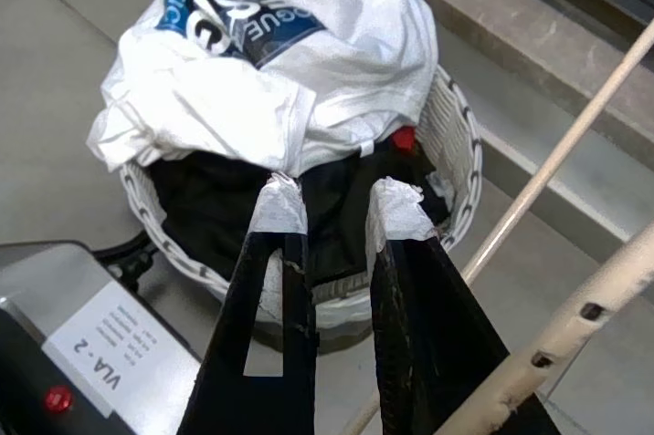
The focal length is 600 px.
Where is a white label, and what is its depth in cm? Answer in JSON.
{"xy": [111, 347], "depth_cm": 59.1}
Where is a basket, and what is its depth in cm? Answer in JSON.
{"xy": [448, 129], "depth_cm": 65.5}
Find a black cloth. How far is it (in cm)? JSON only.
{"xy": [208, 186], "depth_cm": 63.0}
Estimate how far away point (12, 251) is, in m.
0.633
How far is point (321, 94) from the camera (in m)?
0.572
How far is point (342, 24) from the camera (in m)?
0.572
